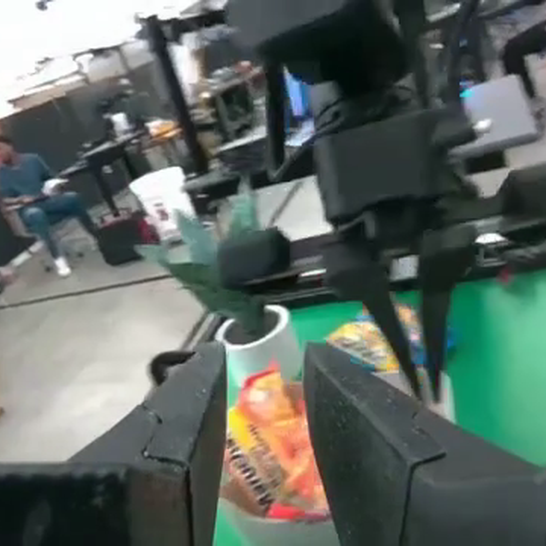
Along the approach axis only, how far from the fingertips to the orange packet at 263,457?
roughly 235 millimeters
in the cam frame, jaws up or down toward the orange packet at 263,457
down
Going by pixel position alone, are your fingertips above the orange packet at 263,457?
yes
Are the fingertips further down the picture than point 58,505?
no
